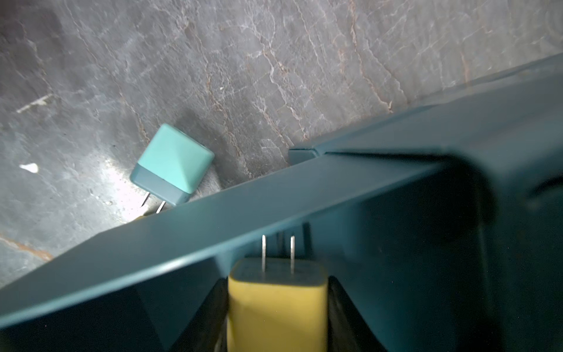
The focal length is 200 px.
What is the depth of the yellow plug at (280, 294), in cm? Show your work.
Actual size ≈ 4.0 cm
Edges: (228, 294), (327, 294)
Size in the image = 327 - 228 = 99 px
Depth = focal length × actual size / size in the image = 200 × 4.0 / 99 = 8.1 cm
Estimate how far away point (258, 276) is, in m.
0.08
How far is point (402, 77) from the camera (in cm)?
19.1
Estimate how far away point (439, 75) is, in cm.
19.8
